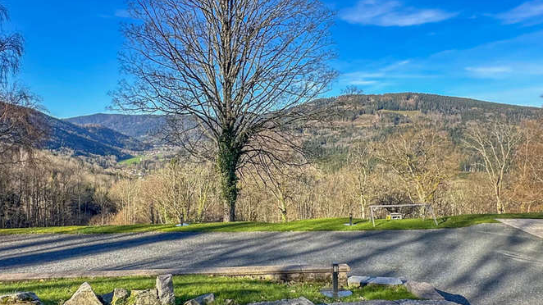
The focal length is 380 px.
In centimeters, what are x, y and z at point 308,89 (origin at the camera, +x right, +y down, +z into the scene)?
(132, -219, 1368)

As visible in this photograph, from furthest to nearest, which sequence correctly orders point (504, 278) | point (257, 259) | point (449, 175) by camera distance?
point (449, 175)
point (257, 259)
point (504, 278)

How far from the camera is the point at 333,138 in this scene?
15.9 m

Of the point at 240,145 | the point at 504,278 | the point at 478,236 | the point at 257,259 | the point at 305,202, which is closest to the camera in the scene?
the point at 504,278

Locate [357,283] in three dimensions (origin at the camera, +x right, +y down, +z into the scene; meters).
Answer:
(1.36, 2.08, 5.87)

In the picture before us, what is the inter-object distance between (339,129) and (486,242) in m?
5.91

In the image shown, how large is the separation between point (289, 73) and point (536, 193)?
18.5 meters

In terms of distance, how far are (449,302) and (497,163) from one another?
81.2 ft

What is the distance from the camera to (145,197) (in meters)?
32.5

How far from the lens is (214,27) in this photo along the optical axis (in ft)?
46.0

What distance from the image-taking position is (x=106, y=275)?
6.30m

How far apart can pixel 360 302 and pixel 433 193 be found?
1911 centimetres

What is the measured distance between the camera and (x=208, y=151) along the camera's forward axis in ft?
47.7

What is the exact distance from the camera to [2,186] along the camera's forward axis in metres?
23.3

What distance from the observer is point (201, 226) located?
42.0ft

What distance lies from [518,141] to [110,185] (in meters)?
39.4

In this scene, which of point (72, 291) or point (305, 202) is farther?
point (305, 202)

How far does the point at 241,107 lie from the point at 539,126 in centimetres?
2062

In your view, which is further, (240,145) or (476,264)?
(240,145)

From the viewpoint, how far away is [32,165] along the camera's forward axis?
1231 cm

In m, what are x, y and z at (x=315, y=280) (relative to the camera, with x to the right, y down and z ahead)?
(0.77, 2.23, 6.43)

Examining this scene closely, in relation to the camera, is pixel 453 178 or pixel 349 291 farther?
pixel 453 178

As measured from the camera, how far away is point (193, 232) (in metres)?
12.0
